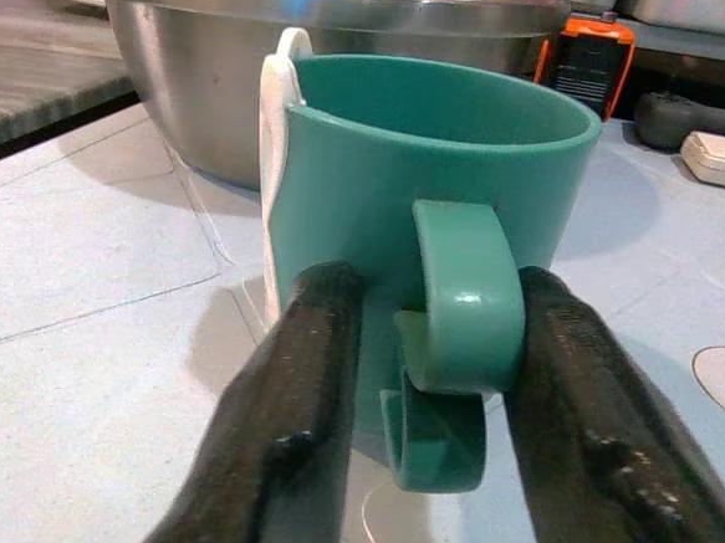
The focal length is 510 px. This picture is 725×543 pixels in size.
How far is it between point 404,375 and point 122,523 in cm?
8.4

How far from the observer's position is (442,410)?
0.09 metres

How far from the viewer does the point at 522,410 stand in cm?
7.3

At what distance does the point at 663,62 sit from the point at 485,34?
1.136 feet

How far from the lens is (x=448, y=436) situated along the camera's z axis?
86 millimetres

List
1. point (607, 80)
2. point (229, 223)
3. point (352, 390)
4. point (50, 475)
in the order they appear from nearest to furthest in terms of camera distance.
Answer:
point (352, 390) < point (50, 475) < point (229, 223) < point (607, 80)

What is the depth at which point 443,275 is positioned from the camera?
0.250 feet

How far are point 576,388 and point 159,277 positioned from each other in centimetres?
17.9

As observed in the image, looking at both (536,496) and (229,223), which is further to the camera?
(229,223)

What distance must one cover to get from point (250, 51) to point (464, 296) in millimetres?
176

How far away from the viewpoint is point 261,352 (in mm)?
70

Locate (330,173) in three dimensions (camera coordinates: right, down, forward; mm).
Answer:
(-6, -19, 99)

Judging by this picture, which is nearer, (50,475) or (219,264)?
(50,475)

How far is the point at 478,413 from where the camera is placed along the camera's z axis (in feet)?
0.28

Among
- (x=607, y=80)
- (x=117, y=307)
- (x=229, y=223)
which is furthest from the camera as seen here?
(x=607, y=80)

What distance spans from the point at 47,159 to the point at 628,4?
1.630 ft

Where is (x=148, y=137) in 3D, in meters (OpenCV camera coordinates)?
(-0.138, -0.087, 0.327)

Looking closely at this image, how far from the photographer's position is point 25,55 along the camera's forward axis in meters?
0.44

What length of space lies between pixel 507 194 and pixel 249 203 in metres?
0.19

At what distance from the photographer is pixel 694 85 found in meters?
0.45

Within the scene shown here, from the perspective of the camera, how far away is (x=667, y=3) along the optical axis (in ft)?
1.39

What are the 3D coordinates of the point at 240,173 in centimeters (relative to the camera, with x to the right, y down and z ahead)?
(-6.4, -5.2, 26.7)

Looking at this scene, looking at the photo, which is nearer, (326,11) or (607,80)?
(326,11)
